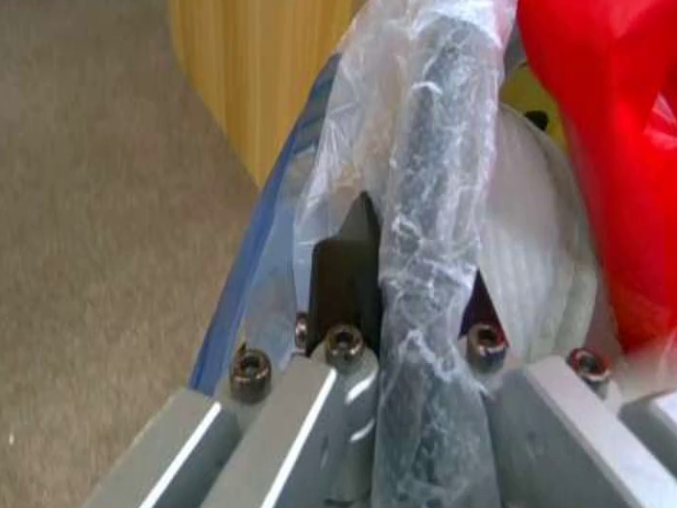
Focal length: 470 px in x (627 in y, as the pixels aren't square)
Prompt: Estimate depth: pixel x=241, y=75. Reply in plain English.
Response: About 557 mm.

Prompt: Pixel x=546, y=261 and pixel x=226, y=68: which one is nearer to the camera? Reply in plain English.
Response: Pixel x=546, y=261, it seems.

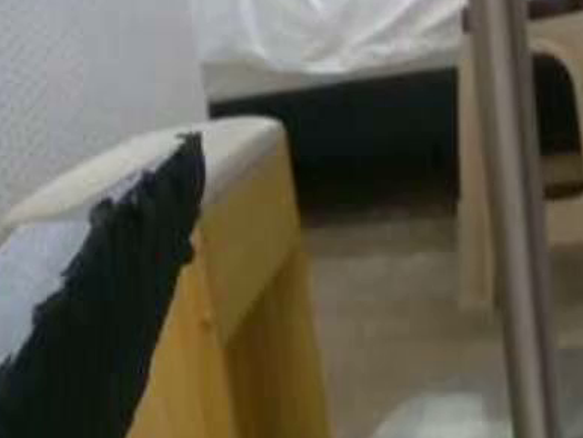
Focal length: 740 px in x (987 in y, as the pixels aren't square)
Prompt: Estimate depth: pixel x=219, y=228. Reply in plain English.
Response: About 888 mm.

Prompt: Pixel x=58, y=153 and pixel x=508, y=343: which one is nearer to the camera? Reply in plain English.
Response: Pixel x=508, y=343, it seems.

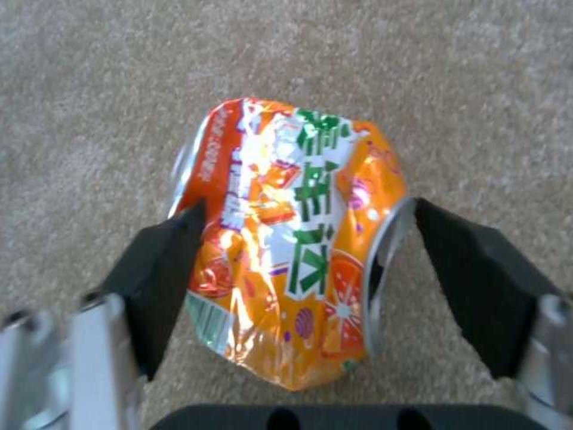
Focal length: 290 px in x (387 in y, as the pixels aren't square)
Prompt: Estimate depth: pixel x=394, y=273. Reply in plain English.
Response: About 150 mm.

Prompt: Pixel x=412, y=326 and pixel x=50, y=36: which one is nearer to the camera? Reply in plain English.
Response: Pixel x=412, y=326, it seems.

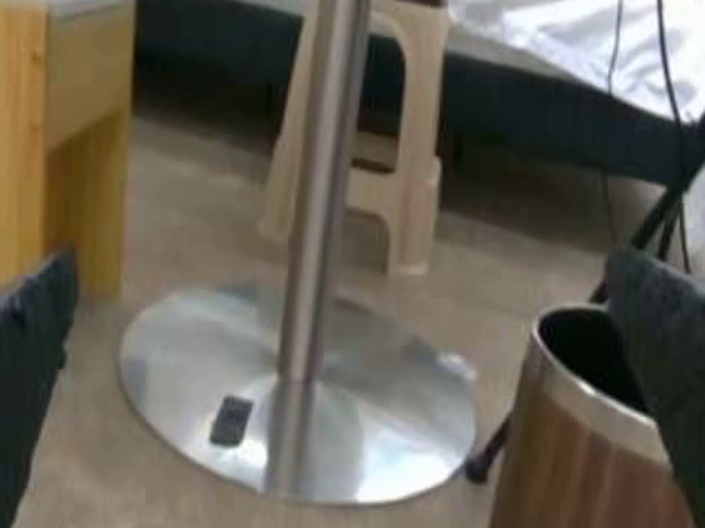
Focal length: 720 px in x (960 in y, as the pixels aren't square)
Prompt: Estimate depth: pixel x=168, y=157. Reply in plain English.
Response: About 1991 mm.

Prompt: Pixel x=352, y=353 and pixel x=122, y=429: which one is nearer to the camera? Reply in plain English.
Response: Pixel x=122, y=429, it seems.

